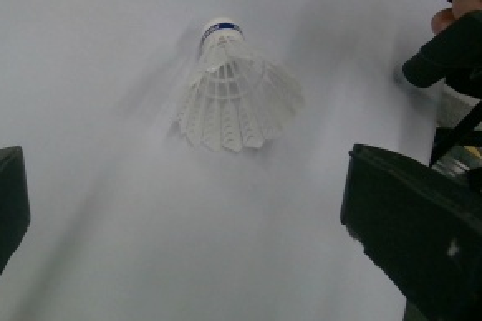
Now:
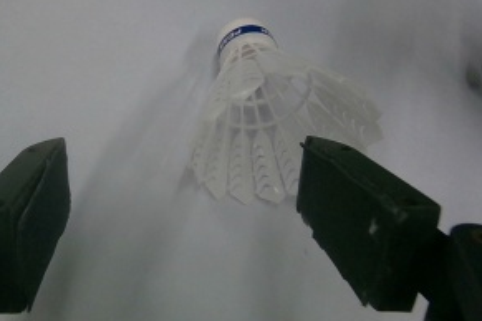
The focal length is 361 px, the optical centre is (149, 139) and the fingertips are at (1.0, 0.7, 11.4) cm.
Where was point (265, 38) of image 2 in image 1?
[236, 33]
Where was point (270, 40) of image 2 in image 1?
[239, 34]
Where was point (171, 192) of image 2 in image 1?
[161, 138]
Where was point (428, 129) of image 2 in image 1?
[356, 112]
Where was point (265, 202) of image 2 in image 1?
[228, 150]
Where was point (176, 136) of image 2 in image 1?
[167, 100]
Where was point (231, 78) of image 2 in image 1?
[207, 60]
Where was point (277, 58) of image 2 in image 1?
[240, 47]
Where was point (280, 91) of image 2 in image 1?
[245, 73]
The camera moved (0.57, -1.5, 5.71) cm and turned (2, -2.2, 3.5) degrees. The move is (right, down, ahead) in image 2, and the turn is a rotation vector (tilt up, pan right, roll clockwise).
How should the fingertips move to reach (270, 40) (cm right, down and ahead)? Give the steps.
Match in image 1: (239, 34)
Lens distortion: small, but the shift is too small to rely on once the turn is undone
Depth by eye ≈ 15.1 cm
Right of the camera = (x − centre x) × depth ÷ focal length = (270 − 149) × 15.1 ÷ 361 = 5.1 cm
Down from the camera = (y − centre y) × depth ÷ focal length = (40 − 139) × 15.1 ÷ 361 = -4.1 cm
From the fingertips = (right, down, depth) − fingertips = (5.1, -4.1, 15.1) − (1.0, 0.7, 11.4) = (4.1, -4.8, 3.7) cm
Between the fingers? no
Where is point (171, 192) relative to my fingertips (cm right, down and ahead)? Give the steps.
Match in image 1: (161, 138)
Lens distortion: small
Corrected for the turn = (161, 138) rotated by (-2, 2.2, -3.5) degrees = (175, 149)
Parallax in y = 149 − 192 = -43 px
Pixels from centre = 149 − 139 = 10 px
Depth = (focal length × move down − pixels from centre × move ahead) ÷ parallax = (361 × (-1.5) − 10 × 5.71) ÷ (-43) = (-541.5 − 57.1) ÷ (-43) = -598.6 ÷ (-43) = 13.9 cm
Right of the camera = (x − centre x) × depth ÷ focal length = (171 − 149) × 13.9 ÷ 361 = 0.8 cm
Down from the camera = (y − centre y) × depth ÷ focal length = (192 − 139) × 13.9 ÷ 361 = 2.0 cm
From the fingertips = (right, down, depth) − fingertips = (0.8, 2.0, 13.9) − (1.0, 0.7, 11.4) = (-0.2, 1.3, 2.5) cm
Between the fingers? no
